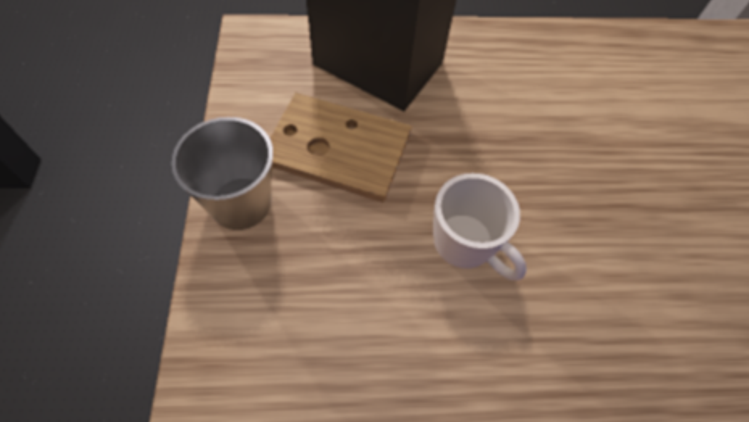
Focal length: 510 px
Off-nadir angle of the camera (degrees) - 28 degrees
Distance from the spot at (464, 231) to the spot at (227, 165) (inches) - 9.8 inches
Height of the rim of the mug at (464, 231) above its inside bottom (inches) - 2.5 inches
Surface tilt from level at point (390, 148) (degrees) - 1 degree
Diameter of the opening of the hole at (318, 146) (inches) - 1.0 inches
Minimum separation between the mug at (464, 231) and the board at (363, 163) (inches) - 2.2 inches
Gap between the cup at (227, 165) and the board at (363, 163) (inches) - 0.7 inches
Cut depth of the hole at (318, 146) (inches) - 0.4 inches
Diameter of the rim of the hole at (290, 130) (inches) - 0.6 inches
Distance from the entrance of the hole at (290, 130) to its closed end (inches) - 0.5 inches
